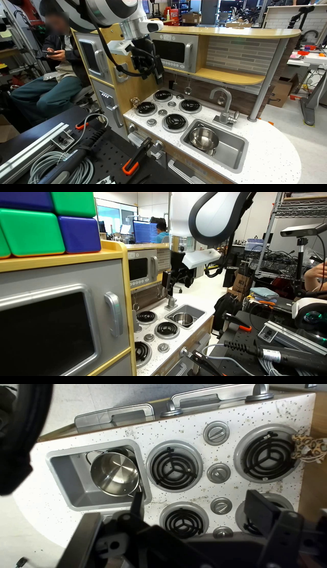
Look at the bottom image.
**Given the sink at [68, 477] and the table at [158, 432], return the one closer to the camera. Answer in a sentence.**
Of the sink at [68, 477] and the table at [158, 432], the one in front from the camera's view is the table.

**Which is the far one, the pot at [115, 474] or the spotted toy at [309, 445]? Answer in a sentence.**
Between the spotted toy at [309, 445] and the pot at [115, 474], the one that lies farther from the camera is the pot.

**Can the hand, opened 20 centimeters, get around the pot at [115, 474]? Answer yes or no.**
Yes.

